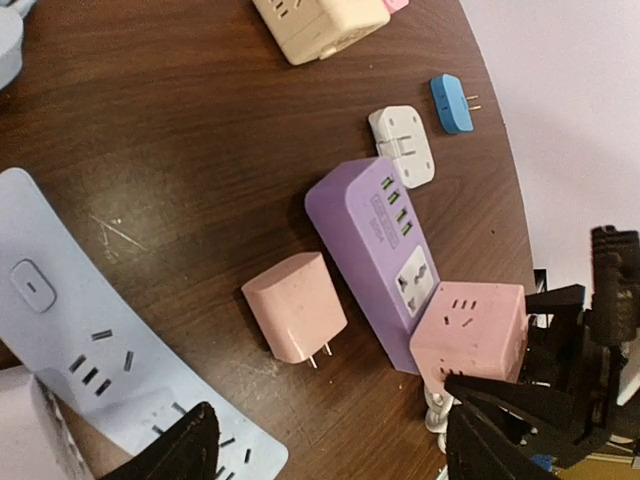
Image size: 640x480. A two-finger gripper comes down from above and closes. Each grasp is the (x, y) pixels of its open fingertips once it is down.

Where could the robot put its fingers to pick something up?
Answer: [[270, 241], [293, 369]]

